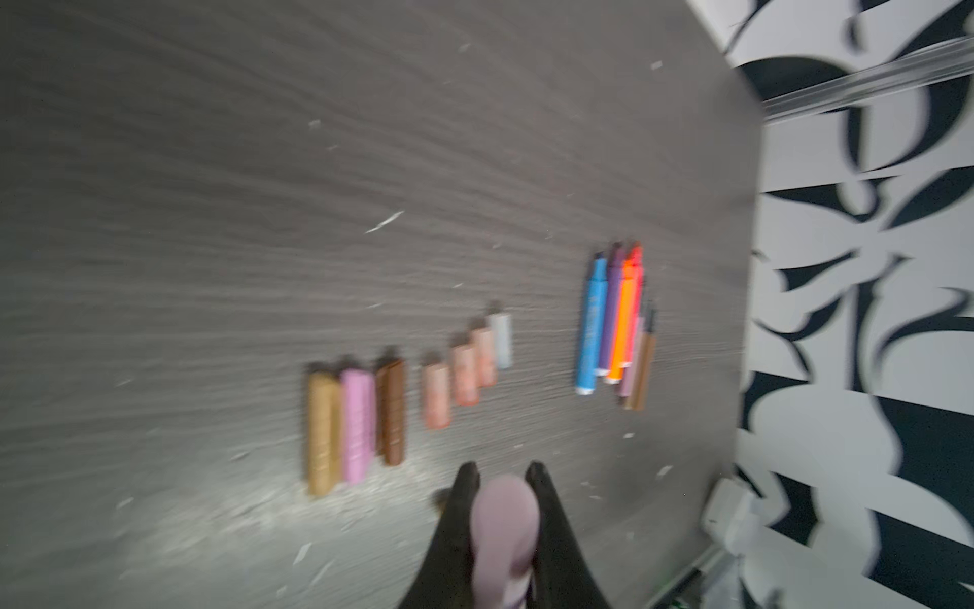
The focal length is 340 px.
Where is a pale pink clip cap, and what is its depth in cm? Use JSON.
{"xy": [505, 514], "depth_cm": 7.2}
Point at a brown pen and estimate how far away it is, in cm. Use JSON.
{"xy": [322, 385], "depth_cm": 17.4}
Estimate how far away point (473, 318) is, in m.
0.243
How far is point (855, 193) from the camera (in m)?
0.572
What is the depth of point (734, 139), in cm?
53.5
